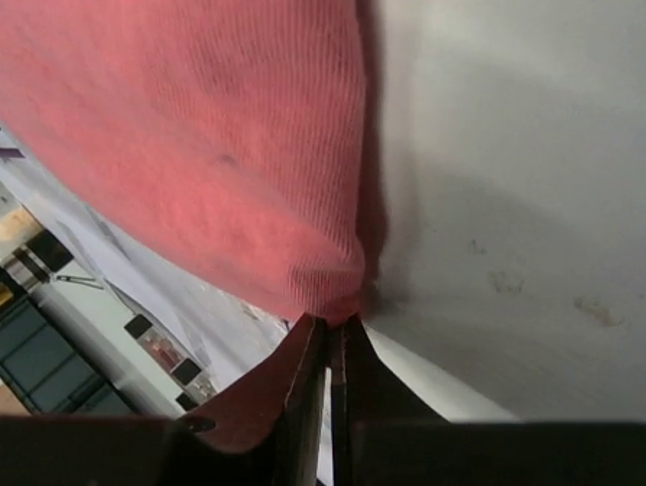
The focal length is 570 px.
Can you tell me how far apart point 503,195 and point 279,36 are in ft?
0.122

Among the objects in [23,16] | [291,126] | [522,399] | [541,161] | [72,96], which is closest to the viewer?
[541,161]

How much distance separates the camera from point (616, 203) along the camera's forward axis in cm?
6.1

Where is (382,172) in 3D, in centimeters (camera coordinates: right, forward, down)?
(1.0, 9.2, -1.1)

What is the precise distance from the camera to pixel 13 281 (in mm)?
880

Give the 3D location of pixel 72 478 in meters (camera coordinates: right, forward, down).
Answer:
(-0.014, 0.033, 0.014)

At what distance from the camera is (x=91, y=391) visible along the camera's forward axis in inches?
94.25

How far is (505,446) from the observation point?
0.033m

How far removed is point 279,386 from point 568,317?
4.6cm

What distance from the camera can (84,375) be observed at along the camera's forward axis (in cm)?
243.4

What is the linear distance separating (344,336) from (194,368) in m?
0.680

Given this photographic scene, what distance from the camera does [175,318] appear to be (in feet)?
2.011

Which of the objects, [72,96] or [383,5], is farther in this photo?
[72,96]

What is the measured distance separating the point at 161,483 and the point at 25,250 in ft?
3.193

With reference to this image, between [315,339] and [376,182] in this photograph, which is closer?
[376,182]

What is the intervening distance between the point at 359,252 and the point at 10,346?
282.8 centimetres

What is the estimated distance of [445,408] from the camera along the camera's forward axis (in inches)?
6.01

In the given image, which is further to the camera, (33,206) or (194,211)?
(33,206)

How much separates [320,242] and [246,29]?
4.2cm

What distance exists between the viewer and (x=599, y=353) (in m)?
0.083

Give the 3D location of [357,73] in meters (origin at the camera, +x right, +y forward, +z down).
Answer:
(0.005, 0.077, -0.023)

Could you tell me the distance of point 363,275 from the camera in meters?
0.129

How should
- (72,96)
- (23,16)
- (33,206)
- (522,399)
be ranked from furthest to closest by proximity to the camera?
(33,206)
(72,96)
(23,16)
(522,399)
